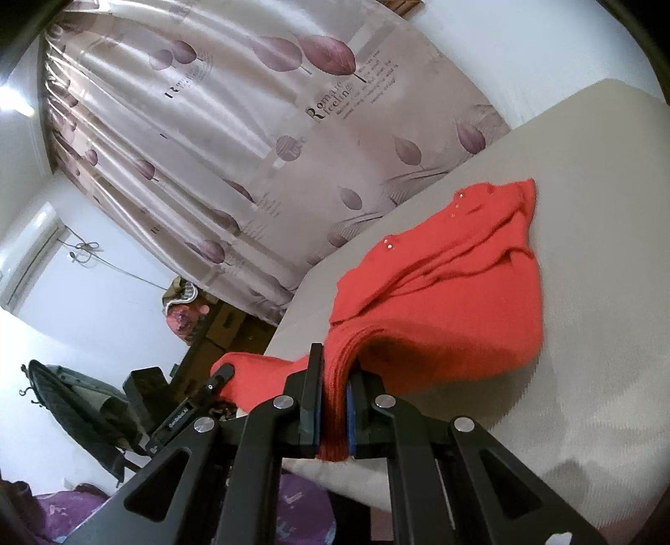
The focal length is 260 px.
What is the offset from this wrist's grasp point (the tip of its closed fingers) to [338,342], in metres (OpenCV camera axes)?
(0.001, -0.013, -0.025)

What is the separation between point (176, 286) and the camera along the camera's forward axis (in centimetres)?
128.2

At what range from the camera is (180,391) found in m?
1.066

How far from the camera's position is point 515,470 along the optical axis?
1.68 inches

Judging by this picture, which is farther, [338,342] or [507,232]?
[507,232]

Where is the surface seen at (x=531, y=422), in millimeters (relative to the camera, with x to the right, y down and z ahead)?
(153, 106, 133)

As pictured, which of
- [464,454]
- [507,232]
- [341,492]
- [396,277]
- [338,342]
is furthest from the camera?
[396,277]

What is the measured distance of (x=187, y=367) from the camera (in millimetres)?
1119

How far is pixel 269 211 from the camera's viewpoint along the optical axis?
0.779 m

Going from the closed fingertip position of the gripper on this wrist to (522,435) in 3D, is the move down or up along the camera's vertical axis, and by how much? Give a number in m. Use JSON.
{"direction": "down", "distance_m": 0.080}

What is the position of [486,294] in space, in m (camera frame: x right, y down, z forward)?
(0.169, 0.010, 0.250)

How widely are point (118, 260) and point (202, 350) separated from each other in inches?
39.76

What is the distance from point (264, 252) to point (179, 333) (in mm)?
780

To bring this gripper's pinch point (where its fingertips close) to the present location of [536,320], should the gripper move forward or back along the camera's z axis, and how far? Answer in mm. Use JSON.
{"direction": "forward", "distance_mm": 46}

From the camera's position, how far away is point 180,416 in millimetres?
222

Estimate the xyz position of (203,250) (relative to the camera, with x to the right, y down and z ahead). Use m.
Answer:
(-0.576, -0.153, 1.037)

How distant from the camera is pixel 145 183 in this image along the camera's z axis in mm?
869

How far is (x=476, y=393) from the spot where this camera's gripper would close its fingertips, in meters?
0.159

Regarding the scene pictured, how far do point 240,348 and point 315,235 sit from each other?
2.653 ft

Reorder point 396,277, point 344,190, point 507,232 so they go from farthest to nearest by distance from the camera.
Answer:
point 344,190, point 396,277, point 507,232

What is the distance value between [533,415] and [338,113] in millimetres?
571

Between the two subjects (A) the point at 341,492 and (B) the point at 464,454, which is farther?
(A) the point at 341,492

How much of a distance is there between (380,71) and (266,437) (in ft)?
1.934

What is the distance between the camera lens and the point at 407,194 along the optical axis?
1.982ft

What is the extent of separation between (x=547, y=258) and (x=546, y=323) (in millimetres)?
80

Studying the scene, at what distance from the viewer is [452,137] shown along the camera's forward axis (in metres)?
0.455

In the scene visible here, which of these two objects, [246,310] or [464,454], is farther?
[246,310]
